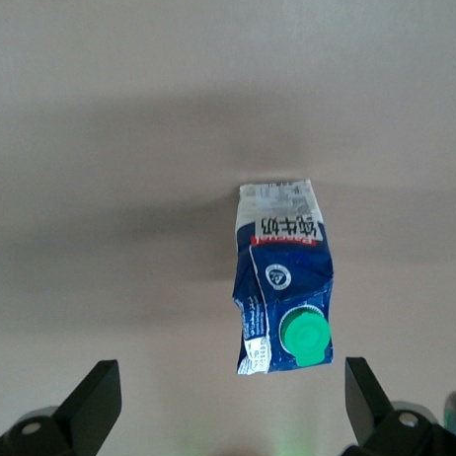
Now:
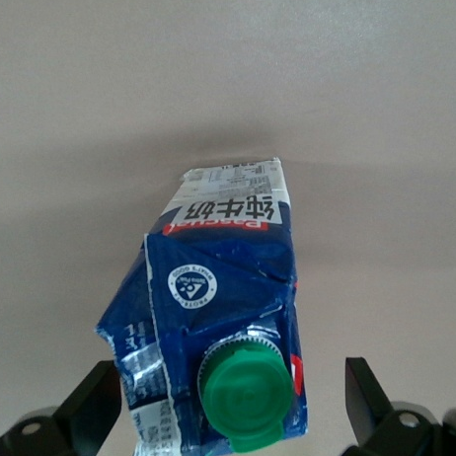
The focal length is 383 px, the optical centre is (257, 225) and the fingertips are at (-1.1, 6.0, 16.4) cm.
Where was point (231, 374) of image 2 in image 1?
[299, 325]
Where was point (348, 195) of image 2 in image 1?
[359, 208]
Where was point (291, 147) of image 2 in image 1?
[318, 171]
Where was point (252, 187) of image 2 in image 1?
[295, 206]
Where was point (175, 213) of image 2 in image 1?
[253, 227]
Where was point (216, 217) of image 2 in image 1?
[283, 234]
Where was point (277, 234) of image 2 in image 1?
[322, 247]
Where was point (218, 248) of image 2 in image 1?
[290, 255]
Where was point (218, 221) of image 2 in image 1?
[285, 238]
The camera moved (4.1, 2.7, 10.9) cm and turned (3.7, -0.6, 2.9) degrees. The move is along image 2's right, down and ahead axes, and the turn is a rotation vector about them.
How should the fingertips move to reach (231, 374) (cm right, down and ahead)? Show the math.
Match in image 1: (299, 325)
Lens distortion: small
Without the rotation = (299, 325) rotated by (-3.7, 0.6, -2.9) degrees = (310, 350)
Parallax in x = 310 - 231 = 79 px
Pixels from centre = 310 - 257 = 53 px
Depth = (focal length × move right - pixels from centre × move ahead) / parallax = (383 × 4.1 - 53 × 10.9) / 79 = (1570.3 - 577.7) / 79 = 992.6 / 79 = 12.6 cm
Right of the camera = (x - centre x) × depth / focal length = (231 - 257) × 12.6 / 383 = -0.9 cm
Down from the camera = (y - centre y) × depth / focal length = (374 - 225) × 12.6 / 383 = 4.9 cm
Offset = (right, down, depth) - fingertips = (-0.9, 4.9, 12.6) - (-1.1, 6.0, 16.4) = (0.2, -1.1, -3.8) cm
Between the fingers? maybe
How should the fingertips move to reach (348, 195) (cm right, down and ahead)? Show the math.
Match in image 1: (359, 208)
Lens distortion: small
Without the rotation = (359, 208) rotated by (-3.7, 0.6, -2.9) degrees = (363, 227)
Parallax in y = 227 - 195 = 32 px
Pixels from centre = 227 - 225 = 2 px
Depth = (focal length × move down - pixels from centre × move ahead) / parallax = (383 × 2.7 - 2 × 10.9) / 32 = (1034.1 - 21.8) / 32 = 1012.3 / 32 = 31.6 cm
Right of the camera = (x - centre x) × depth / focal length = (348 - 257) × 31.6 / 383 = 7.5 cm
Down from the camera = (y - centre y) × depth / focal length = (195 - 225) × 31.6 / 383 = -2.5 cm
Offset = (right, down, depth) - fingertips = (7.5, -2.5, 31.6) - (-1.1, 6.0, 16.4) = (8.6, -8.5, 15.2) cm
Between the fingers? no
